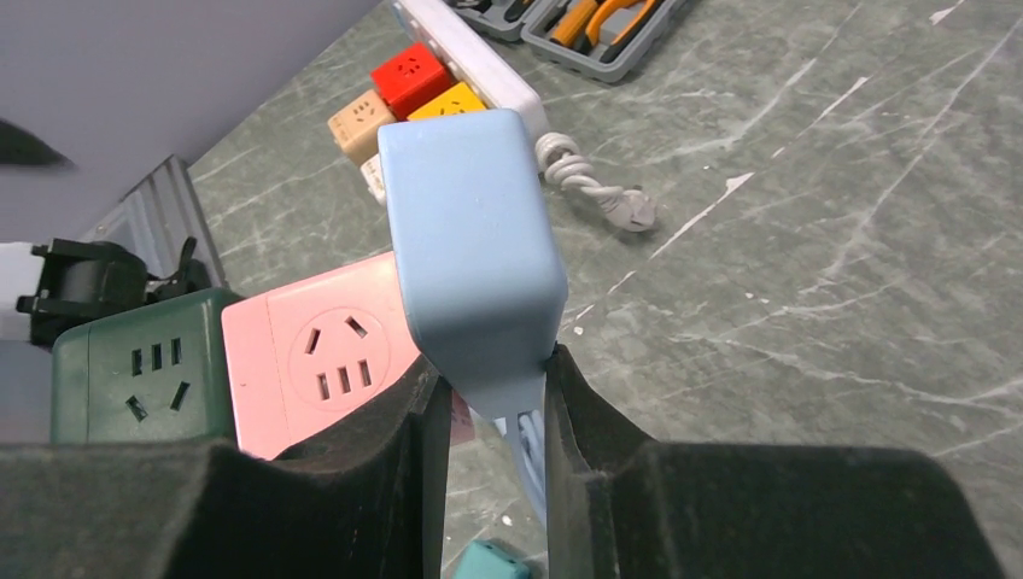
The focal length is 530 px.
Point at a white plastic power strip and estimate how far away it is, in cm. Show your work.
Position in the image: (434, 27)
Edges: (459, 78), (489, 47)
Apparent span = √((489 − 459)² + (78 − 47)²) = 43 px
Physical span ≈ 3.5 cm
Depth = focal length × physical span / apparent span = 530 × 3.5 / 43 = 43.1 cm
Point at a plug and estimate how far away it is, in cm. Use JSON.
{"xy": [140, 364], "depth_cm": 16.0}
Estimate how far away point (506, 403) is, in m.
0.15
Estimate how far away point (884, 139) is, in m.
0.37
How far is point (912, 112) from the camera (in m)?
0.37
